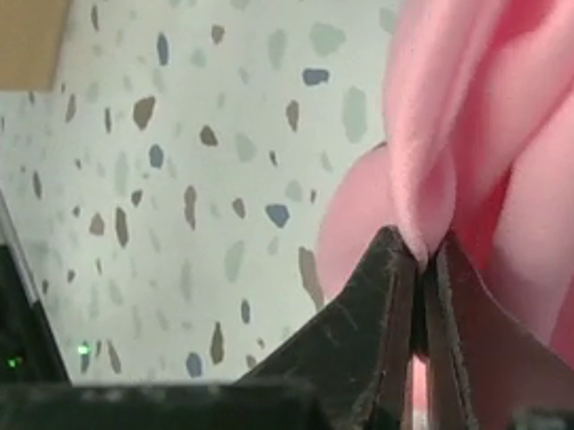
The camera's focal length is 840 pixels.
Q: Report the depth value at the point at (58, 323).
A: I'd say 55.6 centimeters.
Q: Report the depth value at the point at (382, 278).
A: I'd say 11.6 centimeters.
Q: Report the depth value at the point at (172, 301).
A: I'd say 41.2 centimeters.
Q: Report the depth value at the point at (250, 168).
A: I'd say 34.3 centimeters.
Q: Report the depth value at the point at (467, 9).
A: I'd say 12.3 centimeters.
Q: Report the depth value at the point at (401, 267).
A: I'd say 12.0 centimeters.
